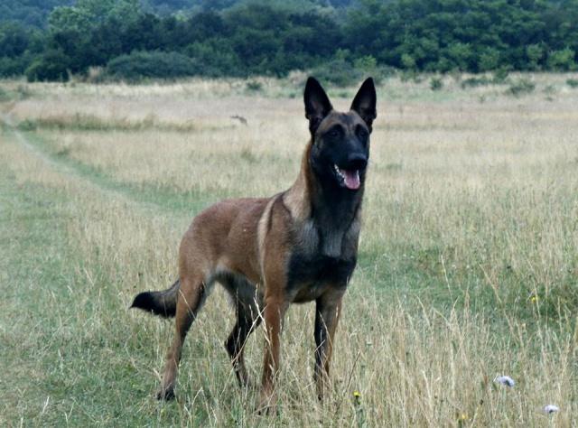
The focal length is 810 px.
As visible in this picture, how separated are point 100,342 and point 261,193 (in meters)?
6.12

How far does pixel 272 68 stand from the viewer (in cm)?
4988

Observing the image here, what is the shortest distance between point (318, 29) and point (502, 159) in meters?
44.2

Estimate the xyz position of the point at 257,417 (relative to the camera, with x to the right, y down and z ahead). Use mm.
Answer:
(-160, 1046, 4141)

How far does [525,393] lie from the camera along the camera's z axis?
142 inches

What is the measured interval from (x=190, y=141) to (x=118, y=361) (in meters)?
13.5

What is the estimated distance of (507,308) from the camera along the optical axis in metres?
6.12

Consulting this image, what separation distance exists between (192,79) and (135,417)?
140ft

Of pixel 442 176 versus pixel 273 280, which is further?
pixel 442 176

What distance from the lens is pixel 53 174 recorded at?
14586 millimetres

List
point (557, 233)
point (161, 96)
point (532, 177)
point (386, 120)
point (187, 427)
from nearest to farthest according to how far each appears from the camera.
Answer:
point (187, 427)
point (557, 233)
point (532, 177)
point (386, 120)
point (161, 96)

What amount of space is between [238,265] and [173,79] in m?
43.0

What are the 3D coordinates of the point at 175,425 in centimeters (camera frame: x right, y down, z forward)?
(-59, 111, 423)

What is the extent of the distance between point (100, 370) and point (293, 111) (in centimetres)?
2202

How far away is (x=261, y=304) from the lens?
4738 millimetres

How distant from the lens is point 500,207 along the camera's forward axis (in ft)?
28.6

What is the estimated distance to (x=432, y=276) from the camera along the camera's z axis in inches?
289

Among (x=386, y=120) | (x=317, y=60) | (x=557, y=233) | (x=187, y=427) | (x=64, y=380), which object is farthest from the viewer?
(x=317, y=60)

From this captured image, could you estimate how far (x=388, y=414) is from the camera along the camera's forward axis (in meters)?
3.60

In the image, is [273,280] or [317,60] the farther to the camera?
[317,60]

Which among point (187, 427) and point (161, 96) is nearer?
point (187, 427)

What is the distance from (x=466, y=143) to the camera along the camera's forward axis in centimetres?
1686

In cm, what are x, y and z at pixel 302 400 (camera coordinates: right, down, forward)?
(6, 88, 379)
